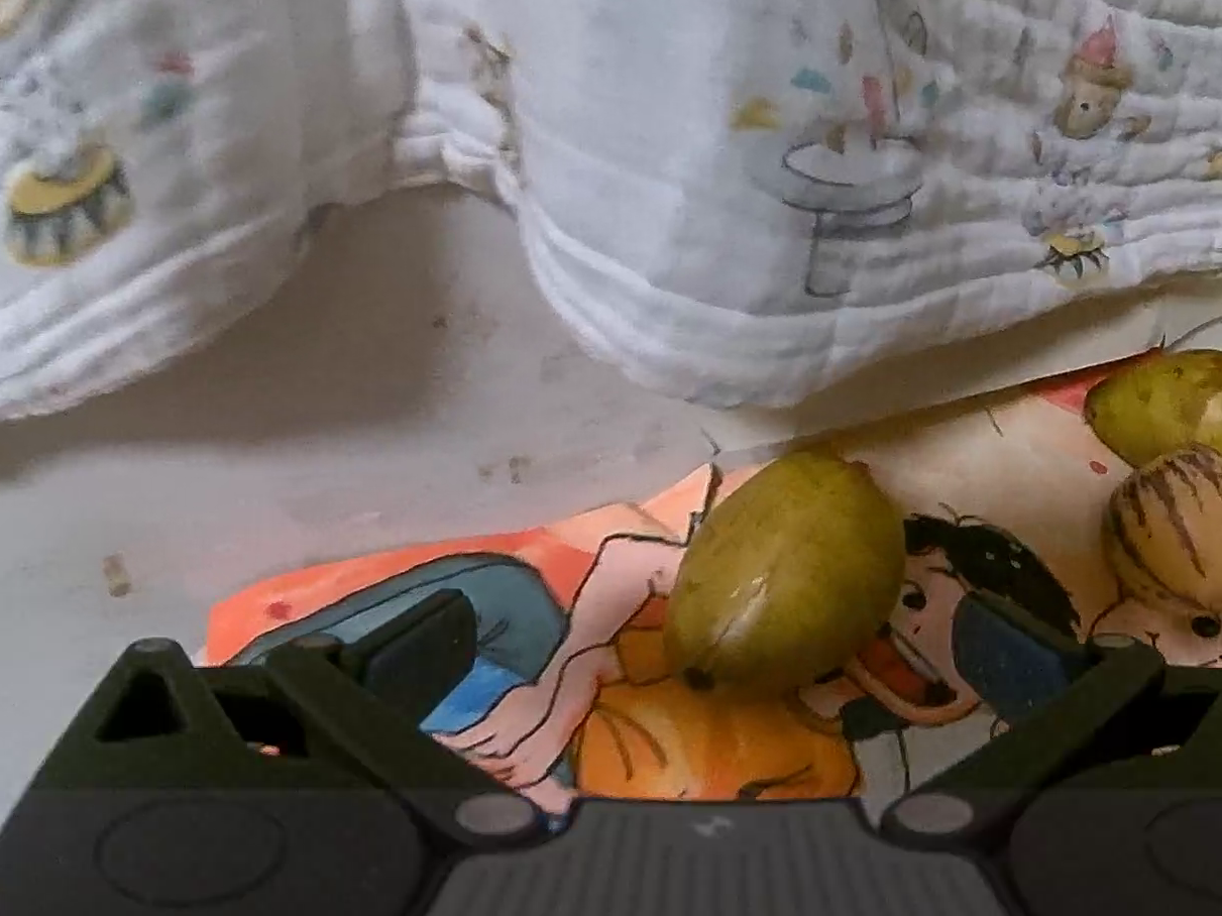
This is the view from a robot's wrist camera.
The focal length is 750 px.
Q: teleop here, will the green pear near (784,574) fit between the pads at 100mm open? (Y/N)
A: Y
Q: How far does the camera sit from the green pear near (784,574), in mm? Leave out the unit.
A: 171
